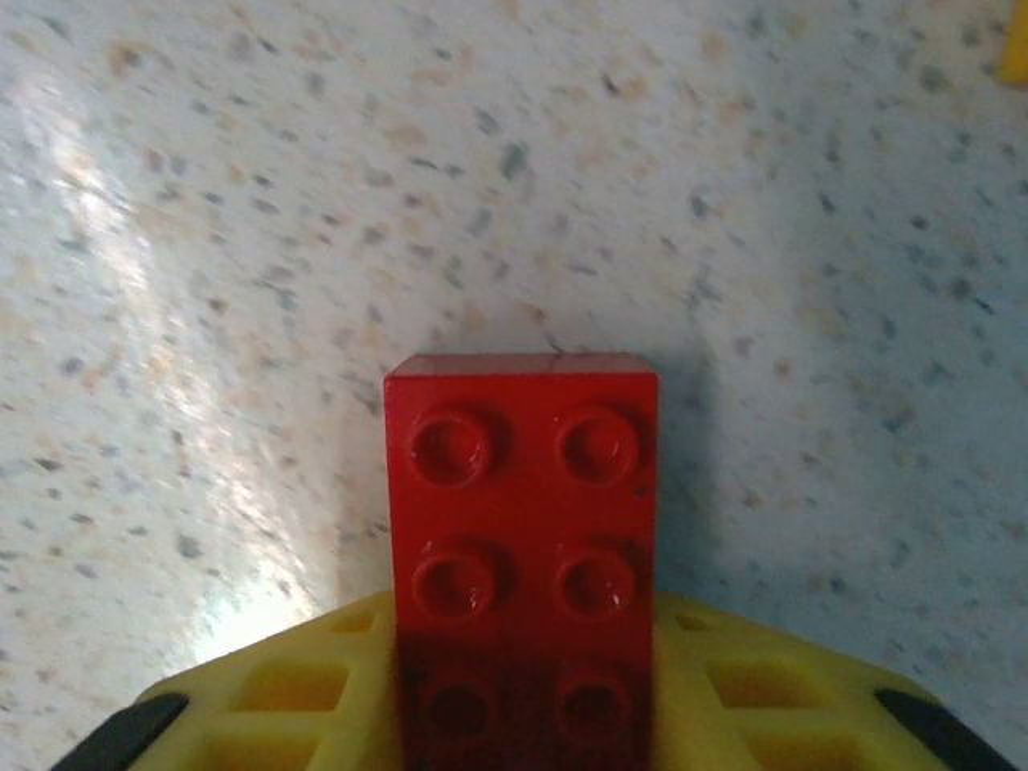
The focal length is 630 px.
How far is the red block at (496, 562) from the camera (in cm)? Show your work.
True span ≈ 3.1 cm
Opposite edges: (394, 562), (652, 562)
Apparent span = 652 - 394 = 258 px
Distance from the camera = focal length * true span / apparent span = 630 * 3.1 / 258 = 7.6 cm
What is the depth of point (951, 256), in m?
0.090
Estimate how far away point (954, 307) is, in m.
0.091
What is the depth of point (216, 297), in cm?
8.7
